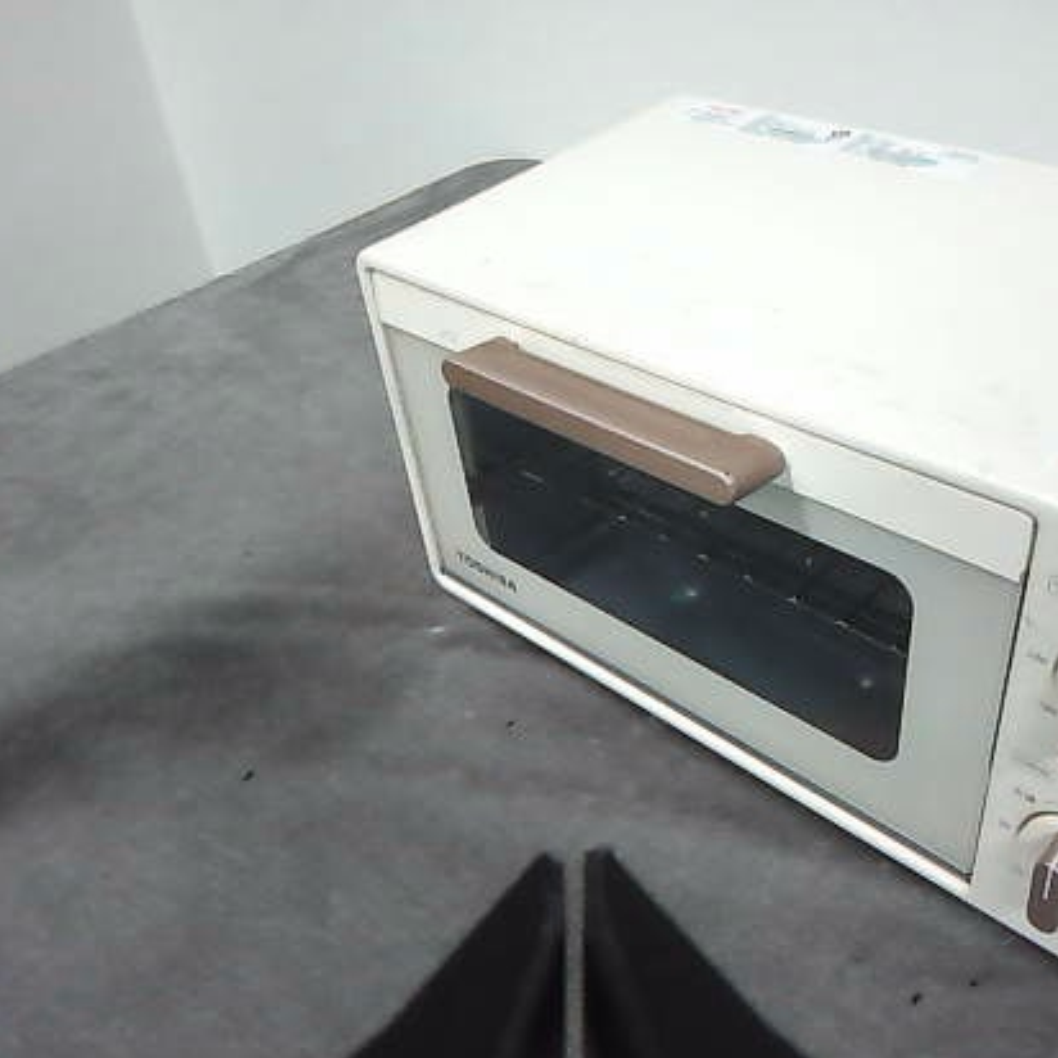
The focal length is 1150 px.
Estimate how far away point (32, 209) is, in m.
1.461
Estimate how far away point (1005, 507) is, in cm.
31.3
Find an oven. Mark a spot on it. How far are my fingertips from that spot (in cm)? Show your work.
Where the fingertips would meet: pixel (577, 890), depth ≈ 12.3 cm
Oven: pixel (879, 489), depth ≈ 34.3 cm
Forward = object depth − fingertip depth = 34.3 − 12.3 = 22.0 cm
Right of the fingertips ≈ 9.1 cm
Down from the fingertips ≈ -6.6 cm
Distance = √(forward² + right² + down²) = √(22.0² + 9.1² + (-6.6)²) = 24.7 cm
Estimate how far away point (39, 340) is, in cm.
154.4
